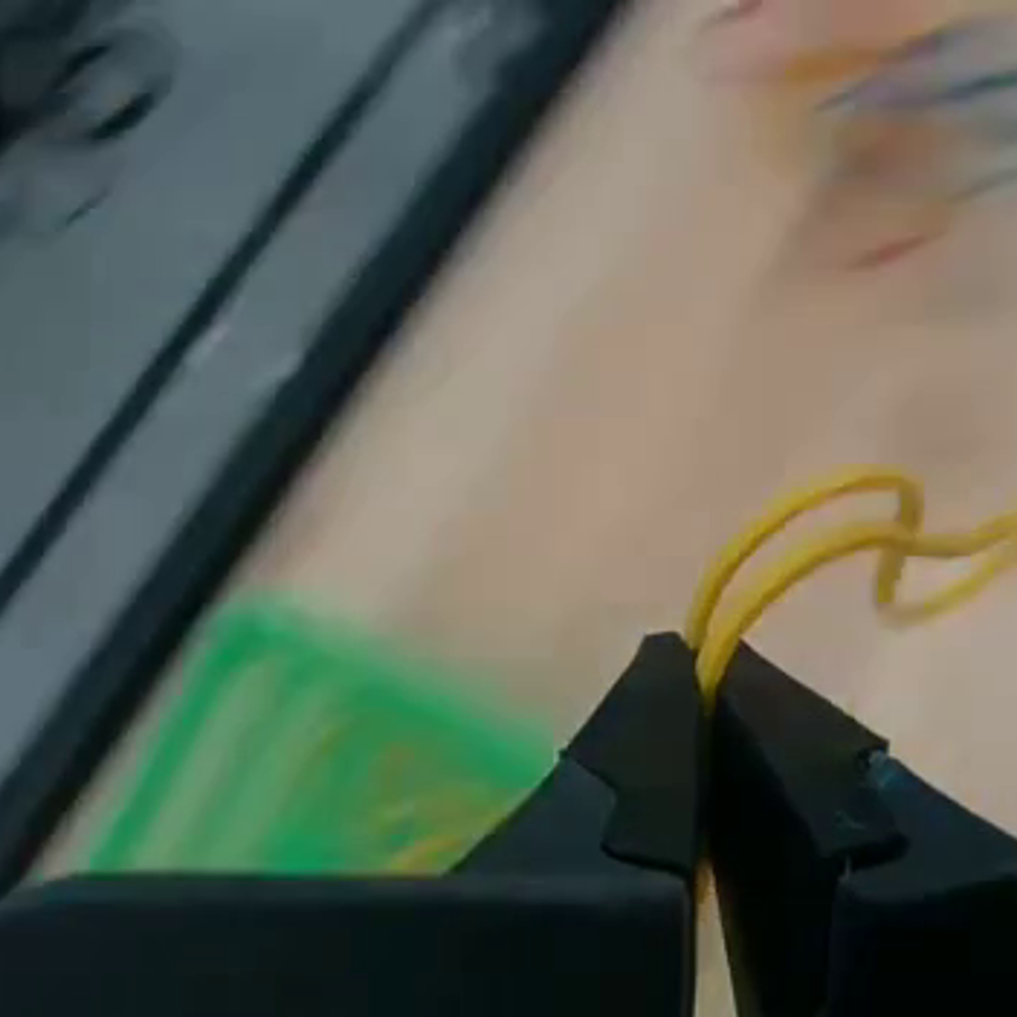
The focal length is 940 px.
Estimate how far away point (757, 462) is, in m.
0.290
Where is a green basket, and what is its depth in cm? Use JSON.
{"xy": [331, 763], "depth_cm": 29.8}
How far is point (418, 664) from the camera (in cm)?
29.9
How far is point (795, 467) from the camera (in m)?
0.286
